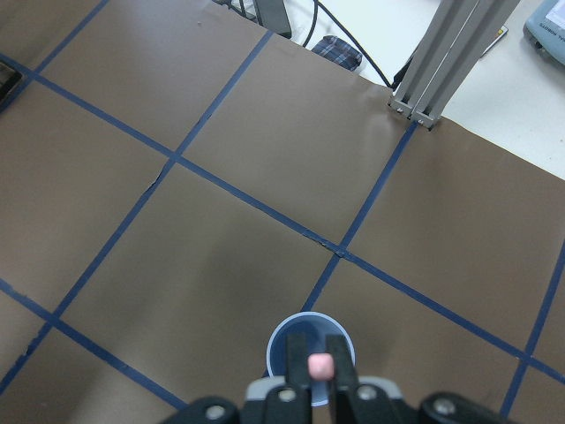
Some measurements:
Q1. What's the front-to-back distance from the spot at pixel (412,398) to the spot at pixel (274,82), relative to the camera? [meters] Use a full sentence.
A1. The depth of the spot at pixel (274,82) minus the depth of the spot at pixel (412,398) comes out to 0.124 metres.

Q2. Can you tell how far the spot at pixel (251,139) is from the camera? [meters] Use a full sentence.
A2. The spot at pixel (251,139) lies at roughly 0.544 metres from the camera.

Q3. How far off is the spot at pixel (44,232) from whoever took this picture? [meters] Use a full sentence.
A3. The spot at pixel (44,232) is at a depth of 0.498 metres.

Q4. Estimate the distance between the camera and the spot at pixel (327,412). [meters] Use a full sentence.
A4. The camera is separated from the spot at pixel (327,412) by 0.437 metres.

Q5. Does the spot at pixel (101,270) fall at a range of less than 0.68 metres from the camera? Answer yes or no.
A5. yes

